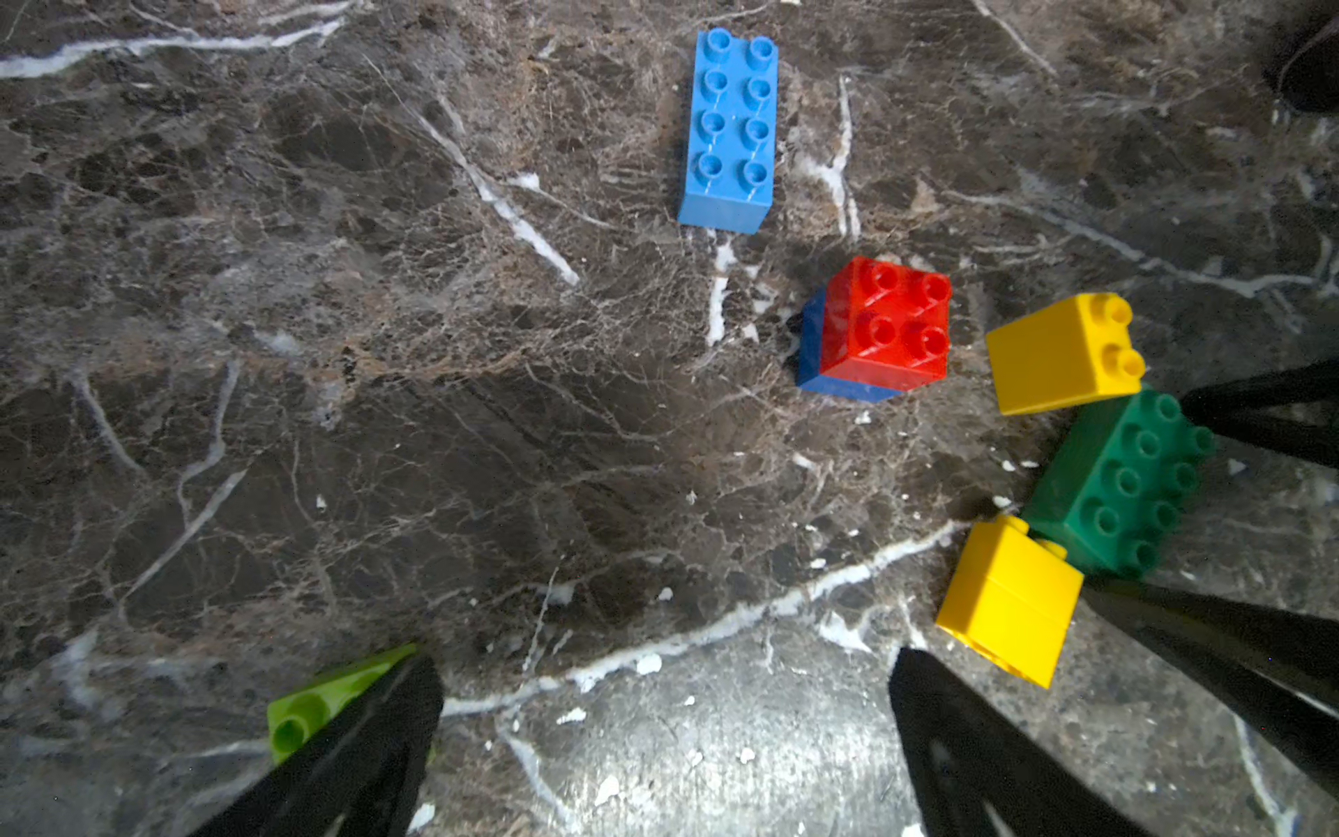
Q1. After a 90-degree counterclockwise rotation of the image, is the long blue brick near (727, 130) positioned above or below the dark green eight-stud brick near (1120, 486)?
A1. Below.

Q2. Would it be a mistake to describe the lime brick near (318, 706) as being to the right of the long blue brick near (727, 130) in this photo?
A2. Yes.

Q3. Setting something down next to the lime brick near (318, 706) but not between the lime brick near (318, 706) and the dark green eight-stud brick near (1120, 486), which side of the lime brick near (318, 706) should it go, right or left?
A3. Left.

